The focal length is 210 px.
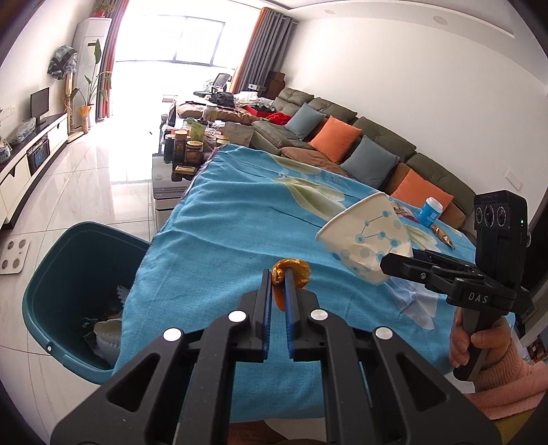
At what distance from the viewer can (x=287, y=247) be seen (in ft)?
0.83

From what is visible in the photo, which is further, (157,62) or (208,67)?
(208,67)

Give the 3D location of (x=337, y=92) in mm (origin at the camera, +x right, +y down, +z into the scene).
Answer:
(752, -1596, 2232)

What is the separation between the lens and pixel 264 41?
263.6 cm

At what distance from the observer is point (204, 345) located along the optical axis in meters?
0.06

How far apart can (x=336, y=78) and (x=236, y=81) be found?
173.2cm

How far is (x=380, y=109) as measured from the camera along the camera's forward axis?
178.4 centimetres

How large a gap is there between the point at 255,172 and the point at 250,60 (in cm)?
357.6

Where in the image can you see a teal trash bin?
(48, 274)

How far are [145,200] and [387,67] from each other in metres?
2.63

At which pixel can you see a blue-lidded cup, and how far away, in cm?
(431,212), 47.0 cm

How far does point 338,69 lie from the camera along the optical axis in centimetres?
215.7

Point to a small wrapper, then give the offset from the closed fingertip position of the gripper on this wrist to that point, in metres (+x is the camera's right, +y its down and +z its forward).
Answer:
[444,236], offset (0.473, 0.014, 0.327)

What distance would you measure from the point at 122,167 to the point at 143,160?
243mm

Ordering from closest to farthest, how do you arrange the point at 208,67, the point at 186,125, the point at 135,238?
the point at 135,238, the point at 186,125, the point at 208,67

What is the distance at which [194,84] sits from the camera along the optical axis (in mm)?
3666

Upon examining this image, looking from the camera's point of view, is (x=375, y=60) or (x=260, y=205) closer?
(x=260, y=205)

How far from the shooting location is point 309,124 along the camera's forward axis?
2086mm

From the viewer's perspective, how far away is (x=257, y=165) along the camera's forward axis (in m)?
0.41

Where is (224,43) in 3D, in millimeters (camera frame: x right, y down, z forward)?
(-1175, -3886, 3308)

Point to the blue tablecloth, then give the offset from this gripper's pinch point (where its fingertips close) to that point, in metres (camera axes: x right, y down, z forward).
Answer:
(223,240), offset (-0.060, -0.012, 0.096)
